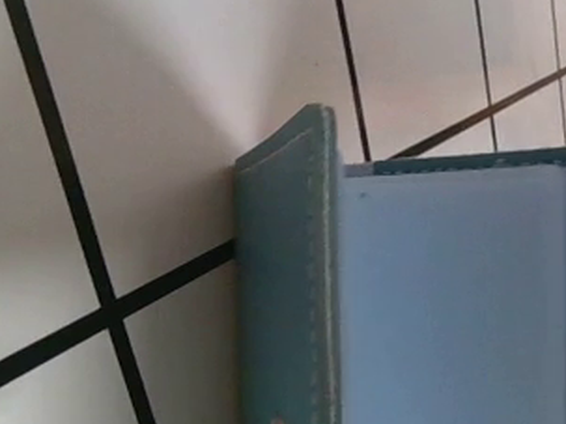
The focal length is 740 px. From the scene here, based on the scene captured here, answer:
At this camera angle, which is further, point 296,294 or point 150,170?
point 150,170

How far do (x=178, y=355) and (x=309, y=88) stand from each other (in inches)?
3.07

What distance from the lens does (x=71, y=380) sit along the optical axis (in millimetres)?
127

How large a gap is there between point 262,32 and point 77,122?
5.9 cm

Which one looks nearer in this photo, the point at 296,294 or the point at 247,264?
the point at 296,294

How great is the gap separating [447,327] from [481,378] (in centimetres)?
1.1

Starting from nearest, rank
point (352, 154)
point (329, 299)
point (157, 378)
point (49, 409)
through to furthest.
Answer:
point (329, 299) → point (49, 409) → point (157, 378) → point (352, 154)

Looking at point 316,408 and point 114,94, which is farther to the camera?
point 114,94

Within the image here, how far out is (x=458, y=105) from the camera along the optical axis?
266 mm

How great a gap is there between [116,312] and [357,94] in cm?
10.2

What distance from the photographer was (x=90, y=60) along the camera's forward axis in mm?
135

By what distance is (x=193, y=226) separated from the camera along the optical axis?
15.3 cm

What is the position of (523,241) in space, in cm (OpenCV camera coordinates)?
(4.3, 0.5, 13.1)

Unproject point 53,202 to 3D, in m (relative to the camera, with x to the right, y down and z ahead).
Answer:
(-0.038, -0.001, 0.127)

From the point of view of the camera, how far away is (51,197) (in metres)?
0.127

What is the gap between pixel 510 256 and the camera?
13.2cm

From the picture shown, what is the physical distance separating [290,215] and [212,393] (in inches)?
2.18

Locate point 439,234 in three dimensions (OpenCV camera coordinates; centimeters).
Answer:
(3.0, 0.4, 13.9)

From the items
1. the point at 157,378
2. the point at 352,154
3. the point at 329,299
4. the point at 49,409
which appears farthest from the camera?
the point at 352,154

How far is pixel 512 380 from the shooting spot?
0.437ft

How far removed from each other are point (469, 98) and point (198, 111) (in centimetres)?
14.7

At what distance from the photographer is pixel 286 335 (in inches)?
4.74

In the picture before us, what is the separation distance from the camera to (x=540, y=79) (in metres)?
0.345
